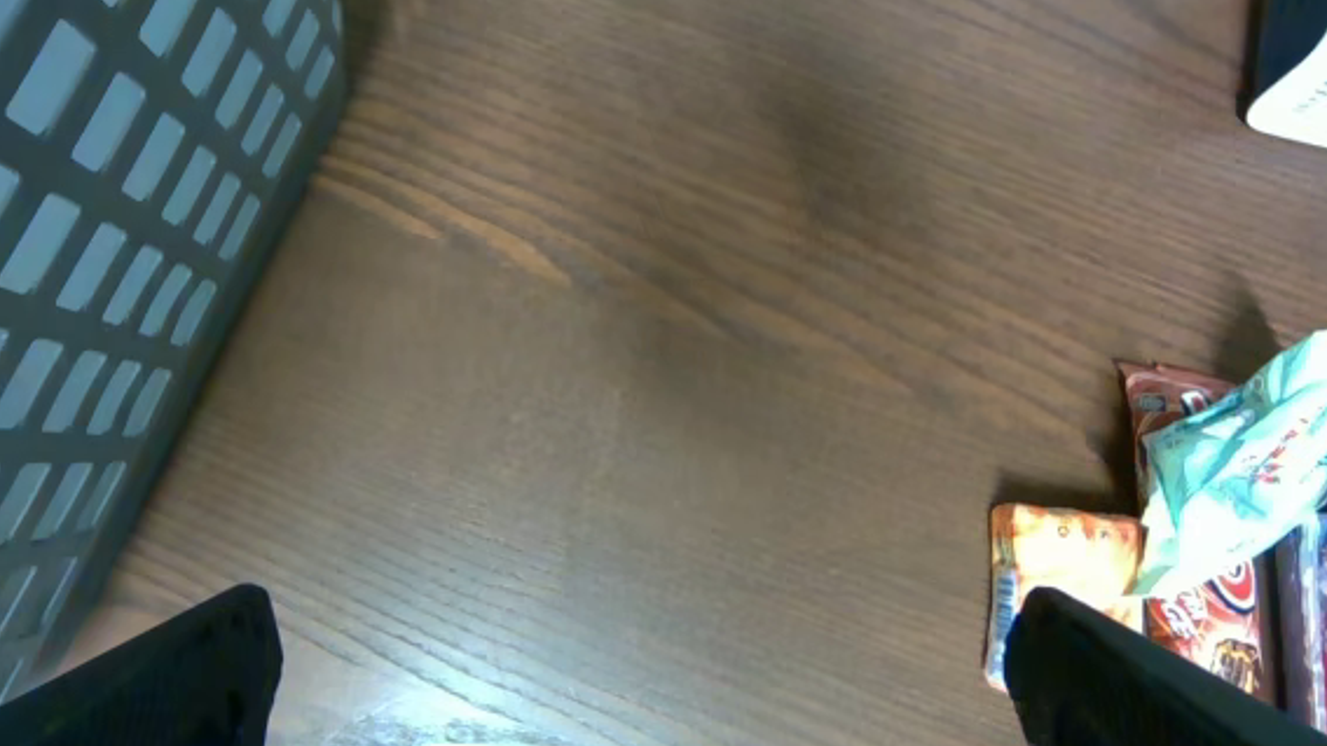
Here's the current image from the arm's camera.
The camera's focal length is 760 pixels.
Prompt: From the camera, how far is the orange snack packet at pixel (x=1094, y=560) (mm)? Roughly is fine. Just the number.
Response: 301

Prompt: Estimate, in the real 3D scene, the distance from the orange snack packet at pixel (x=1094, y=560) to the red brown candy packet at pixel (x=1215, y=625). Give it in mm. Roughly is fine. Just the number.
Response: 59

